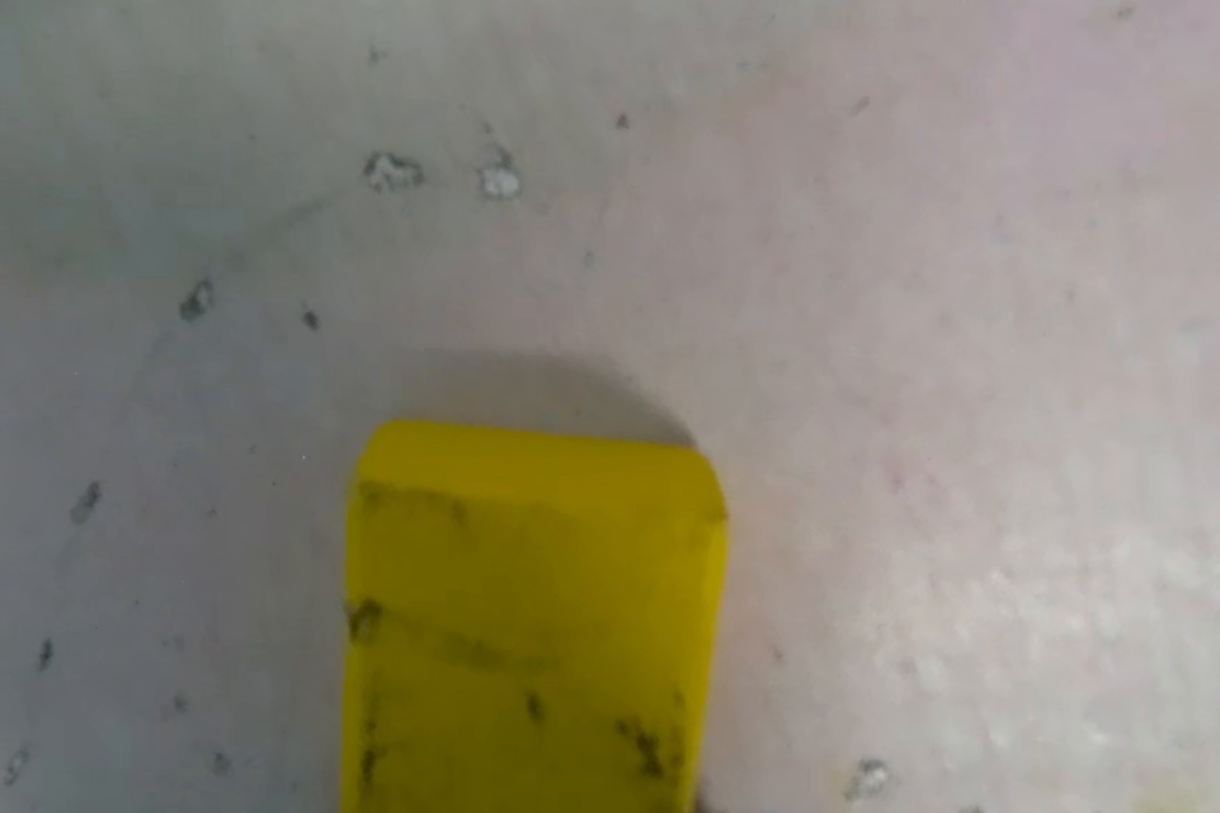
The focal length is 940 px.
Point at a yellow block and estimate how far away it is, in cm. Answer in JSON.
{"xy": [531, 548], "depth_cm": 7.5}
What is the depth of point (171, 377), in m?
0.084
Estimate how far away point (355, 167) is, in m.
0.079
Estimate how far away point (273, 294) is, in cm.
8.2
